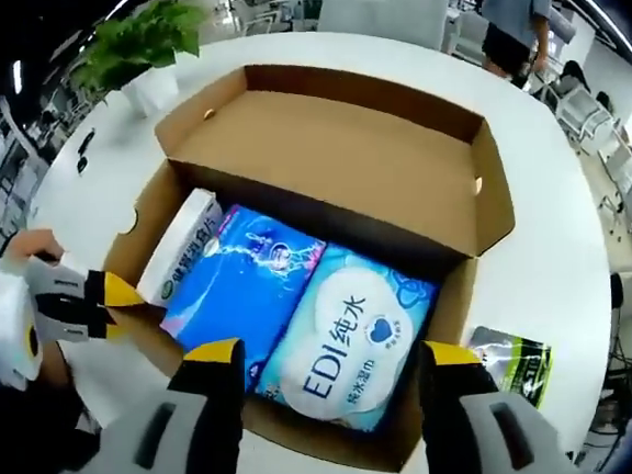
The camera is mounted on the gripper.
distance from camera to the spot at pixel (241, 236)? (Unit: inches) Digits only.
7
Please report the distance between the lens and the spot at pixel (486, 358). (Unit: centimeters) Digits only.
17
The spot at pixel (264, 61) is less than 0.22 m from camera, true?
no
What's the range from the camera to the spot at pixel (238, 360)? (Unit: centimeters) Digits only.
9
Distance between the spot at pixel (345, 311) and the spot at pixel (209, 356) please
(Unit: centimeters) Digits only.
10
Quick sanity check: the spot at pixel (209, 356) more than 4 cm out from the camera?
yes
